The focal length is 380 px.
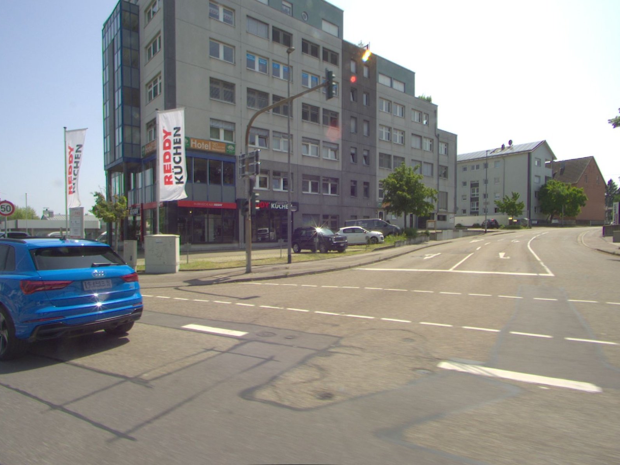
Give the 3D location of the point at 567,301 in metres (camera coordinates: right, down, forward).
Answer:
(6.07, 1.57, 9.23)

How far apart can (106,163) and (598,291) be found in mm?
37475

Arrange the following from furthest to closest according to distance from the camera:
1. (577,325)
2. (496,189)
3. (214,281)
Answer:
(496,189) > (214,281) > (577,325)

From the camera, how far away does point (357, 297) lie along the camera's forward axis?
9965mm

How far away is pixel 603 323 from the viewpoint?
6957 mm

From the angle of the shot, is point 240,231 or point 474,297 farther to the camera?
point 240,231

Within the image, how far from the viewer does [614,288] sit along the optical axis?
37.0 ft

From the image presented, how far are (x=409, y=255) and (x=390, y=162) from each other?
71.3 feet

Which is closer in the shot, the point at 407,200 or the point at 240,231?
the point at 240,231

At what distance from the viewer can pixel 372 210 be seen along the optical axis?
4237 cm

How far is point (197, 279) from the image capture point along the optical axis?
14.3 meters

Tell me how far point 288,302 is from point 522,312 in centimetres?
502

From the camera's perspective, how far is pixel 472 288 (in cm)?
1144

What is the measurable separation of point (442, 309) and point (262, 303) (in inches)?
159

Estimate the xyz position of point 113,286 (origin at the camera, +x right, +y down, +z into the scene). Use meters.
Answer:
(-2.64, 0.69, 4.98)

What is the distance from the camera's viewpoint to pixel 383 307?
852cm

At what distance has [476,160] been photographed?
75676 millimetres

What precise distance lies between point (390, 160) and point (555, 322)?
3922 centimetres

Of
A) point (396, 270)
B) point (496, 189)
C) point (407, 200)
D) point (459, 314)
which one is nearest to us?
point (459, 314)

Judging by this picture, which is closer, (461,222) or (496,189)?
(461,222)

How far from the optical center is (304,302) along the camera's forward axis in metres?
9.10

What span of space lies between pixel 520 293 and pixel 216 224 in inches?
1040

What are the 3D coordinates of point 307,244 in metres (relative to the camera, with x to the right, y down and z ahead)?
(-0.14, 0.75, 24.64)
